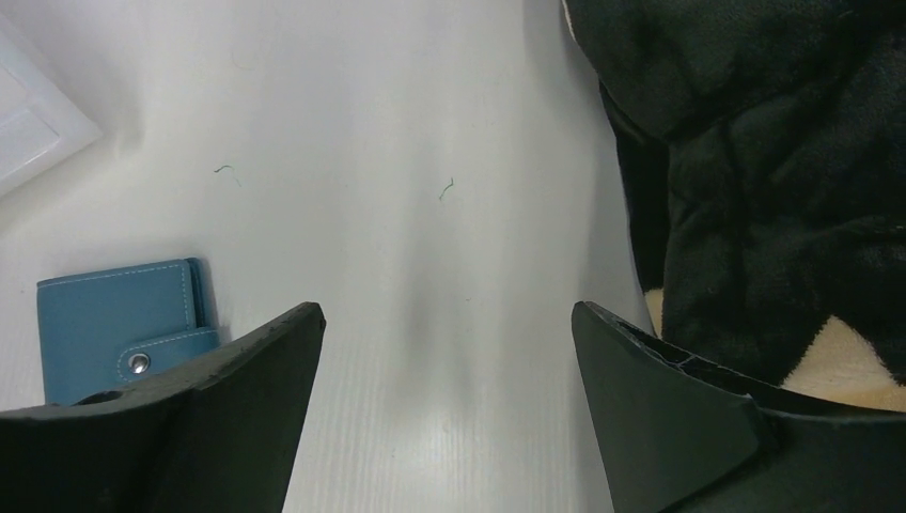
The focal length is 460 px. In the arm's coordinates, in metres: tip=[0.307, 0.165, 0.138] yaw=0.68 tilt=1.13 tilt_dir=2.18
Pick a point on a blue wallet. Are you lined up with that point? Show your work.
Blue wallet: pixel (124, 321)
Spot straight below the gripper: (413, 337)
Offset right in the picture ≈ -0.150 m
Offset up in the picture ≈ 0.004 m
Picture right, in the arm's axes = (cos(yaw), sin(yaw)) = (cos(0.68), sin(0.68)) = (0.778, 0.629)
Picture up, in the arm's axes = (-sin(yaw), cos(yaw)) = (-0.629, 0.778)
Move = offset right × picture right + offset up × picture up = -0.150 × (0.778, 0.629) + 0.004 × (-0.629, 0.778) = (-0.119, -0.091) m
New position = tip + move = (0.307, 0.165) + (-0.119, -0.091) = (0.188, 0.074) m
Length of the move = √((-0.119)² + (-0.091)²) = 0.150 m
Lined up (within 0.02 m)? 0.150 ≥ 0.02, so no
